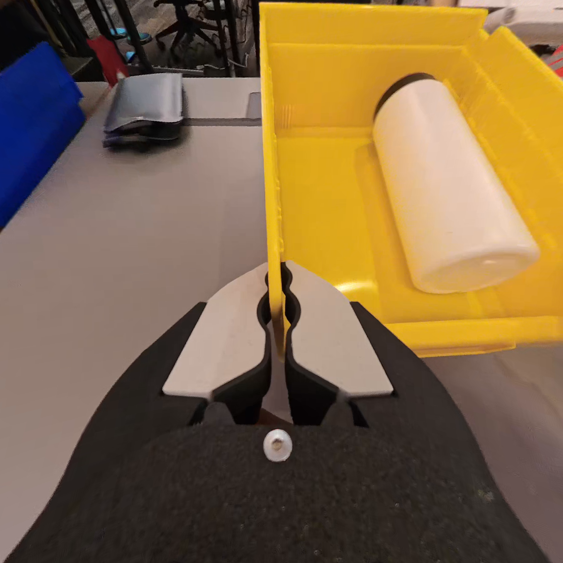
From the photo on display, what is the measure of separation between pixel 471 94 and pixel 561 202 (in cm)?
14.2

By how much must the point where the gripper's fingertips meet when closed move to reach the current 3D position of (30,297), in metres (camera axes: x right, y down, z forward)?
(-0.253, 0.026, 0.096)

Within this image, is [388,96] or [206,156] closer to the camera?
[388,96]

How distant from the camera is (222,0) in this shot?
6.809ft

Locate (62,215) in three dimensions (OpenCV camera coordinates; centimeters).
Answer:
(-27.4, -8.2, 29.6)

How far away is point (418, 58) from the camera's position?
23.7cm

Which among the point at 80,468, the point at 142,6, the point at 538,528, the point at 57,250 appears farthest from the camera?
the point at 142,6

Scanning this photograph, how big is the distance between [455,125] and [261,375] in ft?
0.787

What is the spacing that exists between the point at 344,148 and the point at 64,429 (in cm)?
37.5

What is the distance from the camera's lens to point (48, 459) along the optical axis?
0.573ft

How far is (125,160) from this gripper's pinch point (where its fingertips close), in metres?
0.352

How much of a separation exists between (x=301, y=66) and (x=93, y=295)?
313 mm

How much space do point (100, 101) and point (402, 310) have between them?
63.8 cm

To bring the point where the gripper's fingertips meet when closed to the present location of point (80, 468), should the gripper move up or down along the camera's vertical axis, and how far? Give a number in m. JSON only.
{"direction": "down", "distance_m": 0.049}

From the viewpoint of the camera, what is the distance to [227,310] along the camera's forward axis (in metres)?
0.090

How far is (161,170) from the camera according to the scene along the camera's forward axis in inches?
13.29

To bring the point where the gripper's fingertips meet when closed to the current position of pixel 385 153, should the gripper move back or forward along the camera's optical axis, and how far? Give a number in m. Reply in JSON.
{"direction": "forward", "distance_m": 0.076}

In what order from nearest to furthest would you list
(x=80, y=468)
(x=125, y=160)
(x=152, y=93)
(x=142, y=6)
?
(x=80, y=468)
(x=125, y=160)
(x=152, y=93)
(x=142, y=6)

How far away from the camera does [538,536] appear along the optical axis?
151mm

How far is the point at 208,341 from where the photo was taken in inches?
3.06

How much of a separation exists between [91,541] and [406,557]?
1.95 inches

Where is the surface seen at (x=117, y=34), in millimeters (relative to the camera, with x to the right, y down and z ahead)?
(-1701, -2556, 2444)

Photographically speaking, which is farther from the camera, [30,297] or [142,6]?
[142,6]

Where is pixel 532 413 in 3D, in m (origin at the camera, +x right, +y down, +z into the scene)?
(0.196, 0.103, 0.185)

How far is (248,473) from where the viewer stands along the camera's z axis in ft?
0.148

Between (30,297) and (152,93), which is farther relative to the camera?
(152,93)

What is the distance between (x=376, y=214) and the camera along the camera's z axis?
0.239 m
